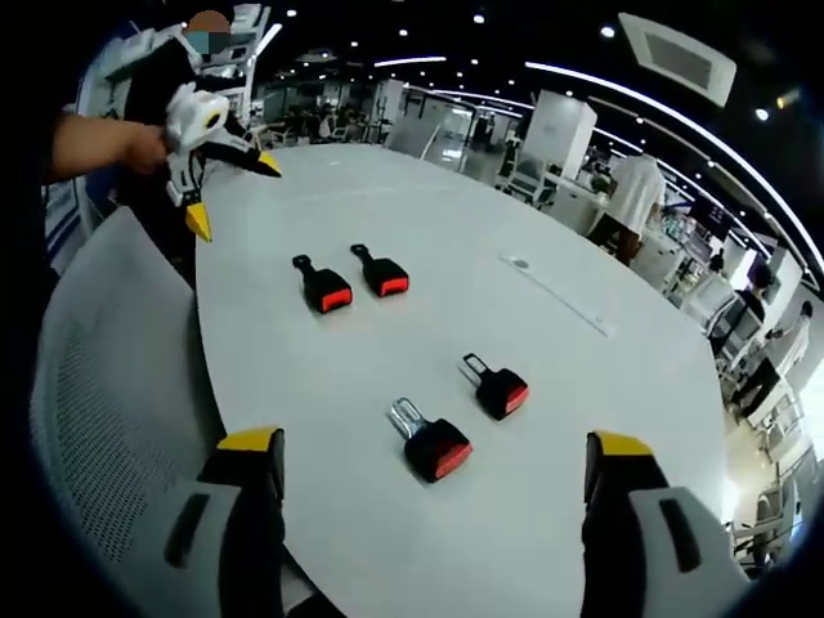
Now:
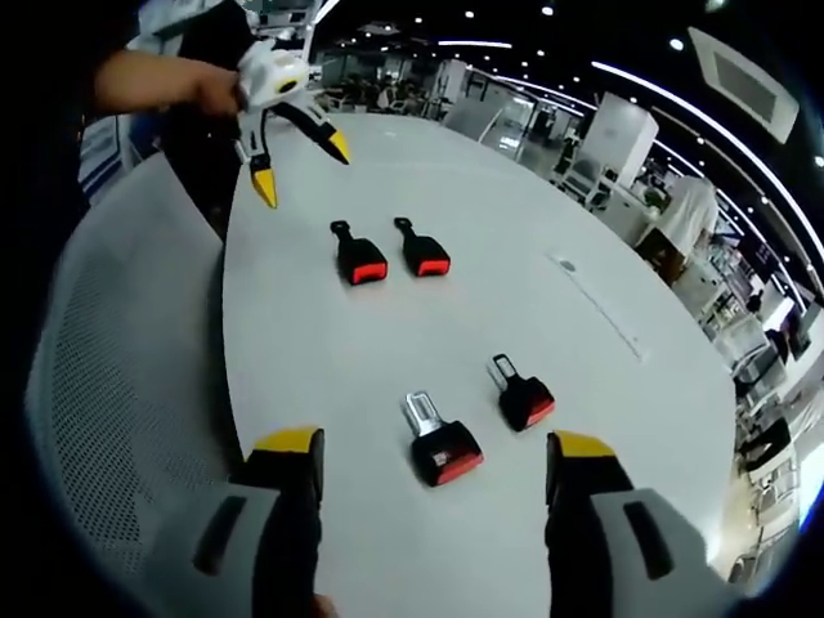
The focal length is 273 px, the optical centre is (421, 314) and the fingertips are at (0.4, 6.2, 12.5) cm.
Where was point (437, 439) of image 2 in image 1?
[425, 438]
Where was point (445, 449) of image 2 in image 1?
[435, 446]
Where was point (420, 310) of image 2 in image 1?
[387, 327]
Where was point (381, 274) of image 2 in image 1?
[347, 299]
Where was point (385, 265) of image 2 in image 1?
[349, 291]
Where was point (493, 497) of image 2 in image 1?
[490, 483]
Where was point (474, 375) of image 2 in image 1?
[448, 375]
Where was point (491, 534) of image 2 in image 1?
[496, 519]
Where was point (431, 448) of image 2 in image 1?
[422, 447]
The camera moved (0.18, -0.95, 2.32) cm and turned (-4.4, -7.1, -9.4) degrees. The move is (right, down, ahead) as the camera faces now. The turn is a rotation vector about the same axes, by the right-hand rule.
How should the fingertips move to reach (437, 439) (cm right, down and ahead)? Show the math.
In image 1: (425, 438)
Lens distortion: small
Corrected for the turn = (425, 438) rotated by (4.4, 7.1, 9.4) degrees = (440, 416)
Disparity in y = 416 − 439 = -23 px
Pixels from centre = 416 − 314 = 102 px
Depth = (focal length × move down − pixels from centre × move ahead) ÷ disparity = (273 × (-0.95) − 102 × 2.32) ÷ (-23) = (-259.35 − 236.64) ÷ (-23) = -495.99 ÷ (-23) = 21.6 cm
Right of the camera ≈ 1.3 cm
Down from the camera ≈ 10.7 cm
From the fingertips = (right, down, depth) − fingertips = (1.3, 10.7, 21.6) − (0.4, 6.2, 12.5) = (0.9, 4.5, 9.1) cm
Is that point where the fingertips would close? no
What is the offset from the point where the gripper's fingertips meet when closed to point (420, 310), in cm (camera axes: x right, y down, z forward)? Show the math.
In image 1: (387, 327)
Lens distortion: small
Corrected for the turn = (387, 327) rotated by (4.4, 7.1, 9.4) degrees = (421, 303)
Disparity in y = 303 − 310 = -7 px, too small to triangulate
Depth by eye ≈ 32.8 cm
Right of the camera = (x − centre x) × depth ÷ focal length = (420 − 421) × 32.8 ÷ 273 = -0.1 cm
Down from the camera = (y − centre y) × depth ÷ focal length = (310 − 314) × 32.8 ÷ 273 = -0.5 cm
From the fingertips = (right, down, depth) − fingertips = (-0.1, -0.5, 32.8) − (0.4, 6.2, 12.5) = (-0.5, -6.7, 20.3) cm
Is that point where the fingertips would close? no
